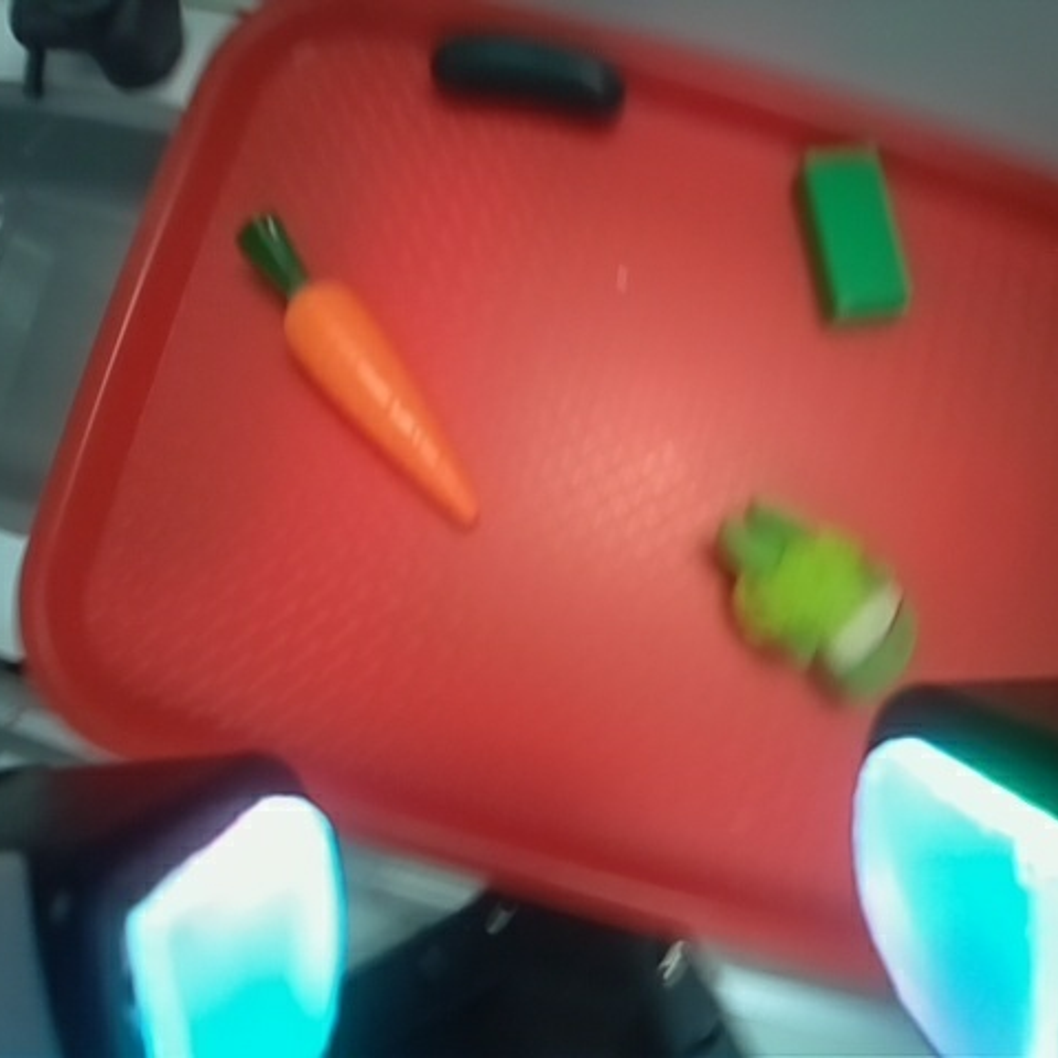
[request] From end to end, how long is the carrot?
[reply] 0.124 m.
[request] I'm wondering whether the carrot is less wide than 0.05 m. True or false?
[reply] True.
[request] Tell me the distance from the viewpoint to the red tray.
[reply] 0.248 m.
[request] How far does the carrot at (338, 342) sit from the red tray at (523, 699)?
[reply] 0.134 m.
